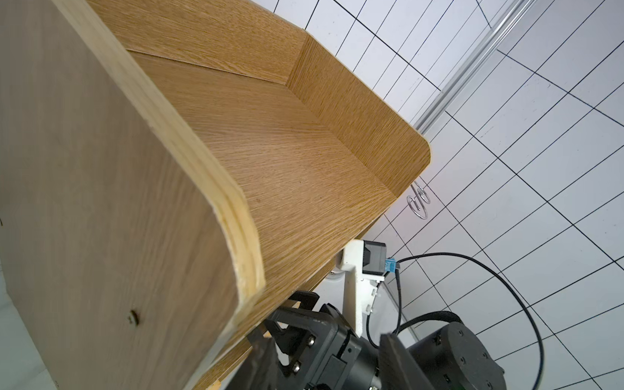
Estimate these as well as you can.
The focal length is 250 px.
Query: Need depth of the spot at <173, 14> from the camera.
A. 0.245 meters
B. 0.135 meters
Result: A
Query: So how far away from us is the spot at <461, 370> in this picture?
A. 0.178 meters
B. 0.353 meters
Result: A
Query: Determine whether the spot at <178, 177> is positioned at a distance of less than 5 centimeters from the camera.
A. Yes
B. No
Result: B
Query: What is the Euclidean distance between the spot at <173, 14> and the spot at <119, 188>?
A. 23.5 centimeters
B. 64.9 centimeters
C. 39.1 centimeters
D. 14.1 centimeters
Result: A
